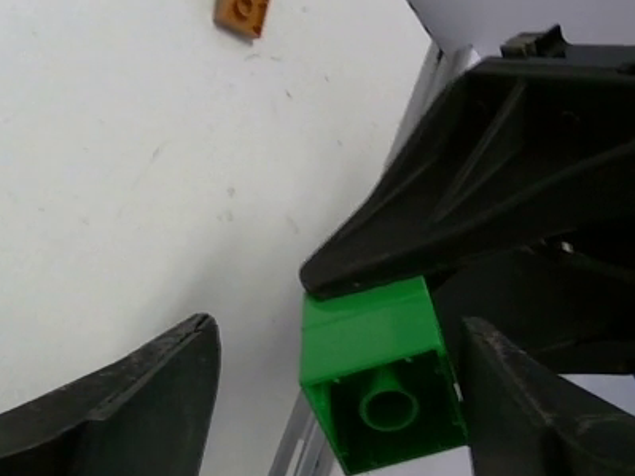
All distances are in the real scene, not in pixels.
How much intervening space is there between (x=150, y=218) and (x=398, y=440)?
228 millimetres

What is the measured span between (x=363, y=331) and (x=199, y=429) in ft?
0.138

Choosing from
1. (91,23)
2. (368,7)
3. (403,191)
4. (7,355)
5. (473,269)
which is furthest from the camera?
(368,7)

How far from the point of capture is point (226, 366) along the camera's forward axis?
0.353m

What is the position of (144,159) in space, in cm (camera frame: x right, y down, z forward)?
(-9.3, -4.2, 34.4)

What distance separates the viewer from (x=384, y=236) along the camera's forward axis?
0.515 ft

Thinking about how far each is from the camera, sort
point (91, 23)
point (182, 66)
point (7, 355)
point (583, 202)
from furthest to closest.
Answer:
point (182, 66)
point (91, 23)
point (7, 355)
point (583, 202)

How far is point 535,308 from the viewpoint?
0.574 ft

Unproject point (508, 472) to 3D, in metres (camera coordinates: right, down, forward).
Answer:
(0.031, 0.038, 0.098)

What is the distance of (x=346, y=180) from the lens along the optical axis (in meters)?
0.474

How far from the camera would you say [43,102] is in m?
0.309

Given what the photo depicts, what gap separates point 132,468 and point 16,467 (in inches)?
1.35

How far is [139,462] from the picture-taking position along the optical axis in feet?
0.332

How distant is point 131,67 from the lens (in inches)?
13.87

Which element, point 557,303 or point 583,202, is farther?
point 557,303

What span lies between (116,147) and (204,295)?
3.59 inches

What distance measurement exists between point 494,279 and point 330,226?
26.1 cm

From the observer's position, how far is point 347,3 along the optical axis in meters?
0.526

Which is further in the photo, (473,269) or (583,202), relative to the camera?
(473,269)

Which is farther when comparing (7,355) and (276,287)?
(276,287)

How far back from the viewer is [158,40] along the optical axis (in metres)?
0.370

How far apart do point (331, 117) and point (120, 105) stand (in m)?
0.180

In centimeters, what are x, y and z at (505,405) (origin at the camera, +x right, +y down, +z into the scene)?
(3.1, 2.7, 10.0)
